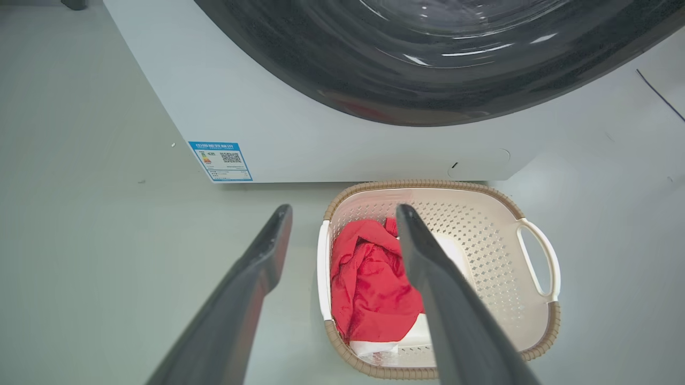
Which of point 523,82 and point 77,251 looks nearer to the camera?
point 523,82

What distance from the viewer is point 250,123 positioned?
35.0 centimetres

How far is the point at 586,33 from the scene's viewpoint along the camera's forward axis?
0.815 feet

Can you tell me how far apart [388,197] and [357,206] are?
0.157ft

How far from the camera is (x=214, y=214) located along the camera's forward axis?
475 mm

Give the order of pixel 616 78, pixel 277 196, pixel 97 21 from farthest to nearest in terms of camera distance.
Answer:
pixel 97 21 > pixel 277 196 > pixel 616 78

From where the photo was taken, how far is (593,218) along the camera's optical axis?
61.6 cm

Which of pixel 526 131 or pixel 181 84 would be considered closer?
pixel 181 84

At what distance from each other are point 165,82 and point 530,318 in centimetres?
53.4

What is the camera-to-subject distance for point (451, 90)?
0.950 ft

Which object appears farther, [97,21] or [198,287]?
[97,21]

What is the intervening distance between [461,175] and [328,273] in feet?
1.142

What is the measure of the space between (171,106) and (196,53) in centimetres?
8.9

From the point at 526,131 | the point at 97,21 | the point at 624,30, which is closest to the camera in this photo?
the point at 624,30

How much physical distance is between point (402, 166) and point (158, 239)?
444 millimetres

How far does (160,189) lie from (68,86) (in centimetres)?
40.7

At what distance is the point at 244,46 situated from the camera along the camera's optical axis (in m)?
0.241

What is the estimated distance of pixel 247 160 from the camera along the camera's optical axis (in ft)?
1.374

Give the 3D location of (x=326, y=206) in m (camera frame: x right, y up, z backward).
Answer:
(-0.034, -0.003, -0.511)

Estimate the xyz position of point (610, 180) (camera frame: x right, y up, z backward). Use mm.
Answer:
(738, 69, -691)

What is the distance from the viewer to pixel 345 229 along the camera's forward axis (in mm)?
377

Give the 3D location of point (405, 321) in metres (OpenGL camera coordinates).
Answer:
(0.075, -0.141, -0.314)

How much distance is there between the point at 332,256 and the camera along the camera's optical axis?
356mm
